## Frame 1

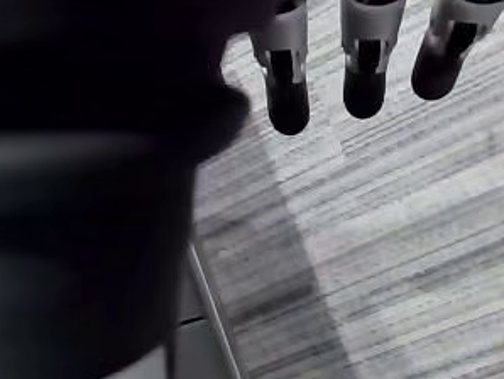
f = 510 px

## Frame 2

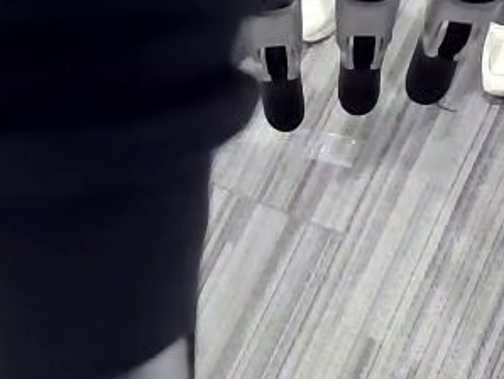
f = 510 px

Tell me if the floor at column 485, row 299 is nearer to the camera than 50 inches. yes
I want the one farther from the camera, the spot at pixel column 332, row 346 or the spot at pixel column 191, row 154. spot at pixel column 332, row 346
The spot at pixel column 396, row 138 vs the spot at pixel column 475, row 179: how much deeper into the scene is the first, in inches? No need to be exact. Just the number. 4
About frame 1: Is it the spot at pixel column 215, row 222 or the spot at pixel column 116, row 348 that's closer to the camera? spot at pixel column 116, row 348
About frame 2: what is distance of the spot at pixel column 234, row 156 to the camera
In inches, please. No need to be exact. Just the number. 41
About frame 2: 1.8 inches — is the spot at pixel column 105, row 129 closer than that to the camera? no
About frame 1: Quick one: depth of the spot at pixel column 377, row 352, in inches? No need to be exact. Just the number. 24
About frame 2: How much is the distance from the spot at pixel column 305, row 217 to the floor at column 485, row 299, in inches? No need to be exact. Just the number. 13
